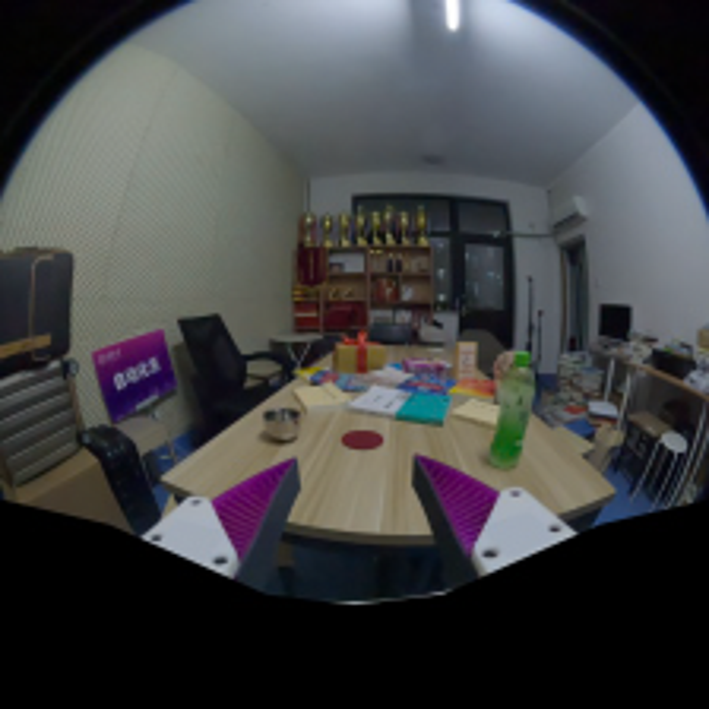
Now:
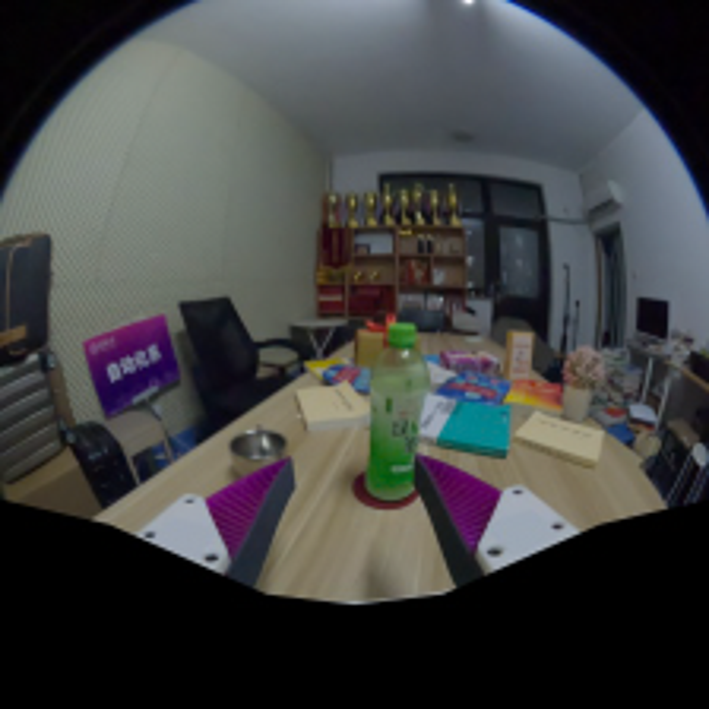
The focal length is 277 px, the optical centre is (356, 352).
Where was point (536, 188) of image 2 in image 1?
[503, 205]
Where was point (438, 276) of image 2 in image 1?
[406, 293]
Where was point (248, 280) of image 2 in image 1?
[233, 298]
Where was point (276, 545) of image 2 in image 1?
[300, 470]
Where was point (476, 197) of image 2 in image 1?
[444, 216]
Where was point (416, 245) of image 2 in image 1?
[386, 264]
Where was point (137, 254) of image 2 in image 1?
[139, 274]
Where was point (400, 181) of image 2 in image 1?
[372, 203]
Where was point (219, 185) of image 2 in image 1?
[210, 209]
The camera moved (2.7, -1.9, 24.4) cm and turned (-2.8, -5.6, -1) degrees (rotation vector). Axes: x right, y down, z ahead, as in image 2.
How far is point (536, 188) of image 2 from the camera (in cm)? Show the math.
In image 1: (503, 205)
Lens distortion: too large to triangulate
Estimated depth ≈ 260.3 cm
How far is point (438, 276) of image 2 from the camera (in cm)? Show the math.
In image 1: (406, 293)
Lens distortion: small
With the camera's turn undone = (406, 293) rotated by (2.8, 5.6, 1) degrees = (437, 278)
Parallax in y = 278 - 276 = 2 px, too small to triangulate
Estimated depth ≈ 303.5 cm
